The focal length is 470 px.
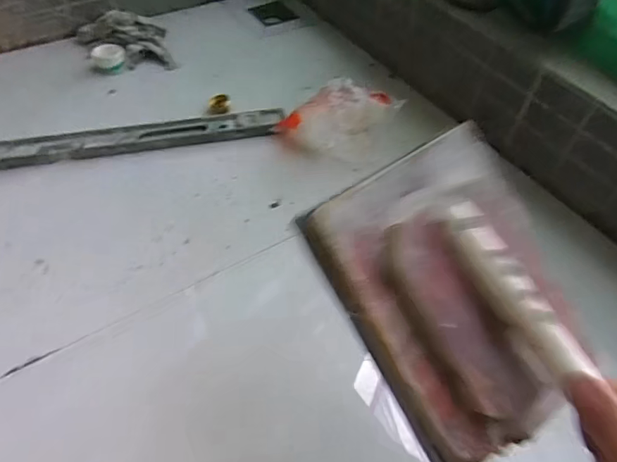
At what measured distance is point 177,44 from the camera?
41.09 inches

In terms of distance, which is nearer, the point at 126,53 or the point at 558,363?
the point at 558,363

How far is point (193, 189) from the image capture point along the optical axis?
2.600ft

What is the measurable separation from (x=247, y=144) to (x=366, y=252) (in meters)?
0.60

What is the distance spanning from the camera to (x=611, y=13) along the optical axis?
2.589ft

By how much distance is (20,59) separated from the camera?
1002mm

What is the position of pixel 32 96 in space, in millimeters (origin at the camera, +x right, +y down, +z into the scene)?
(-547, -265, 928)

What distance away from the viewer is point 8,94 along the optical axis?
0.93 metres

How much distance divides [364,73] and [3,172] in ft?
2.38

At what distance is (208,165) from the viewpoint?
824mm

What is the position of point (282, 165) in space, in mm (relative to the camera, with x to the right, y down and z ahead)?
(-46, -114, 823)

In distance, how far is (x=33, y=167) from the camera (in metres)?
0.79

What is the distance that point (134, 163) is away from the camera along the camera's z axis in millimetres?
816

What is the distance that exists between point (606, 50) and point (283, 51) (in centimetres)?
64.0

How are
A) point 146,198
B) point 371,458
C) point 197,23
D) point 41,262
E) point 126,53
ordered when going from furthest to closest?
point 197,23, point 126,53, point 146,198, point 41,262, point 371,458

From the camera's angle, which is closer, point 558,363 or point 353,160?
point 558,363

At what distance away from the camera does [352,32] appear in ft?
3.60

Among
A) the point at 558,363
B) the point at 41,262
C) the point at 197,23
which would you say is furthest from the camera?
the point at 197,23

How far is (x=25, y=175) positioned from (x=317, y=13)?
0.76m

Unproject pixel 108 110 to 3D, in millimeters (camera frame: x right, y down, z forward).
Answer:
(-395, -238, 929)

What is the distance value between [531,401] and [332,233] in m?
0.18

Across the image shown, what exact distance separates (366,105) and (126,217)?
456mm

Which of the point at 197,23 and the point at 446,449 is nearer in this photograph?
the point at 446,449
